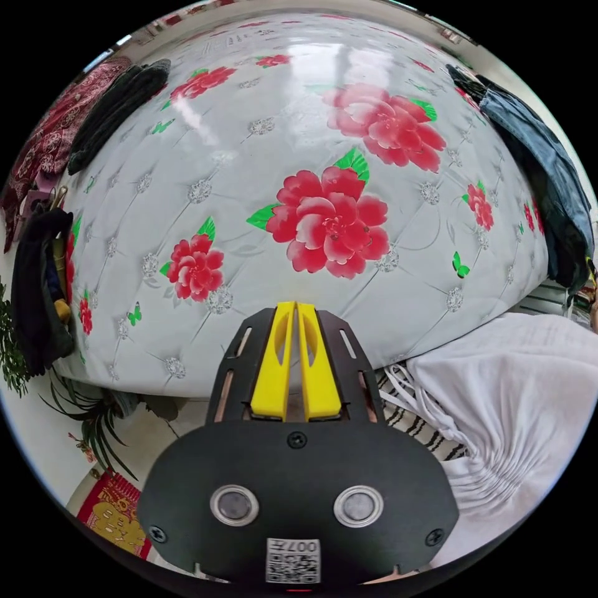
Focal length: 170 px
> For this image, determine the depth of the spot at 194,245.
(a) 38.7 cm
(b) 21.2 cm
(b)
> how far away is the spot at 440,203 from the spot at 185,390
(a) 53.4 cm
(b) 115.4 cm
(a)
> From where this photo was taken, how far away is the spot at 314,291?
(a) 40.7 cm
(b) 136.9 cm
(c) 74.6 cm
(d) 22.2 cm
(d)
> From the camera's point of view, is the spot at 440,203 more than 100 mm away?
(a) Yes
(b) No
(a)
